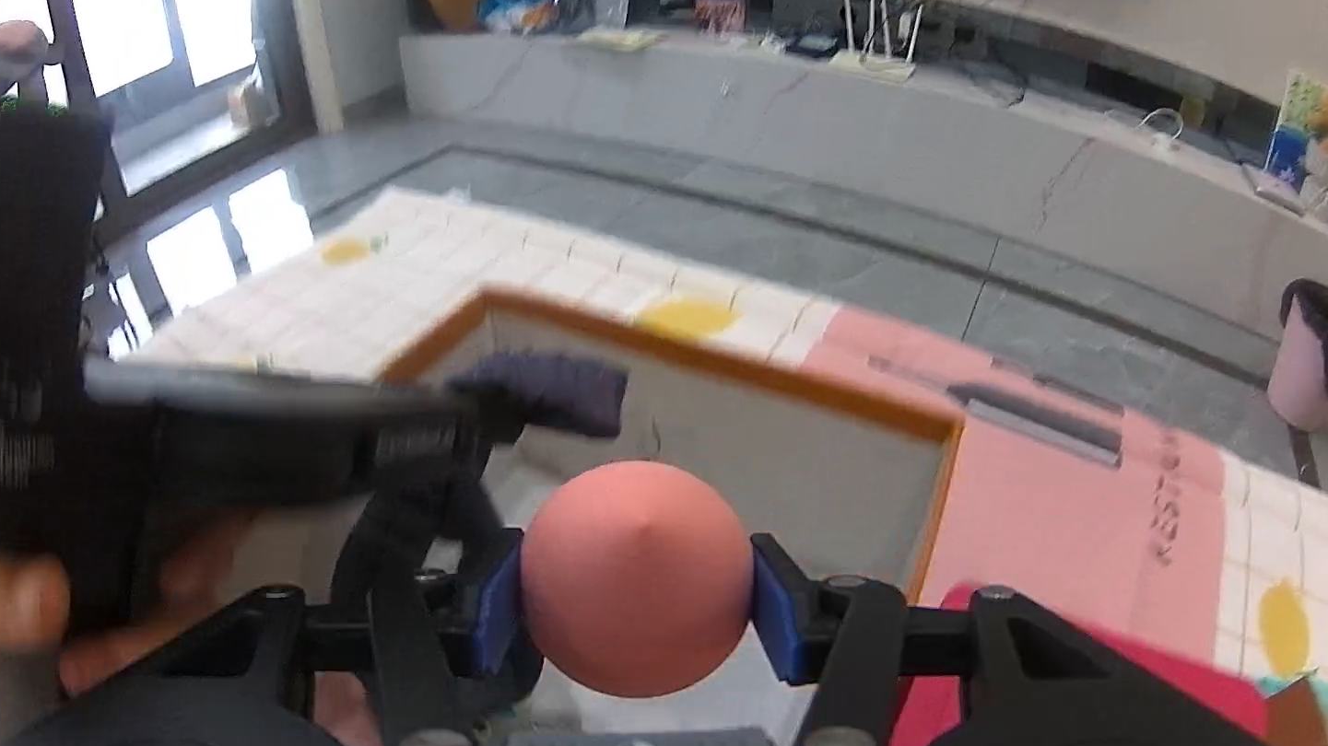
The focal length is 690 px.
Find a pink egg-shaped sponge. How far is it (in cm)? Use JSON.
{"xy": [637, 563], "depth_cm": 12.5}
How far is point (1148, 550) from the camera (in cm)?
28.9
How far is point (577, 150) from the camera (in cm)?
182.7
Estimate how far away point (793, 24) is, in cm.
160.9
